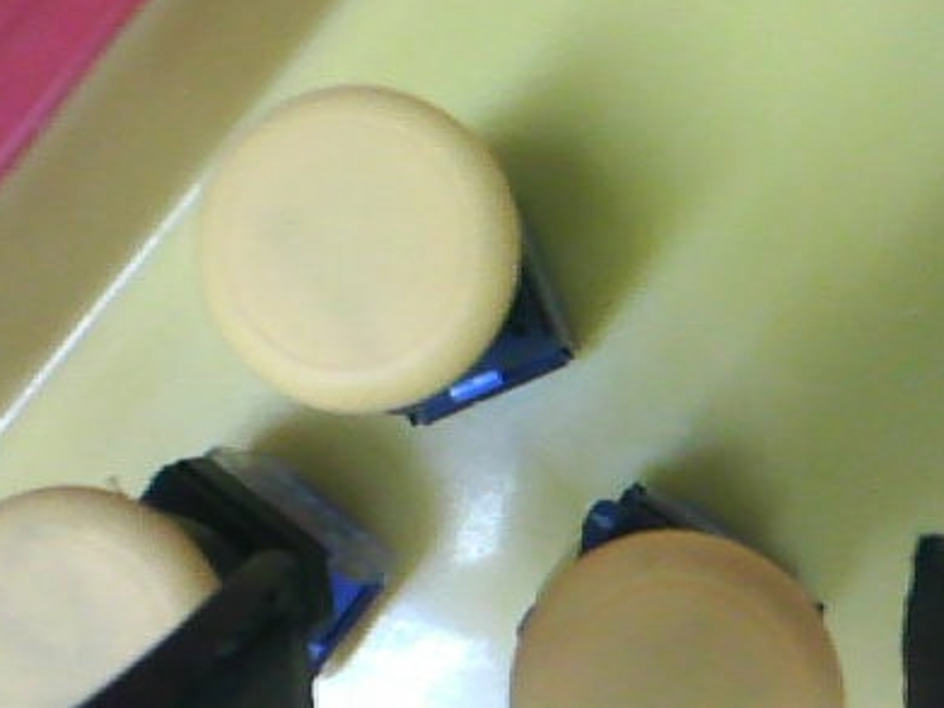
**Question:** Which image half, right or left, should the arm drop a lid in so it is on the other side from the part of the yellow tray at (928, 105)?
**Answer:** Left.

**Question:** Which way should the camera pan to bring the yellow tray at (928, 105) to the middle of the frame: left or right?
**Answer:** Right.

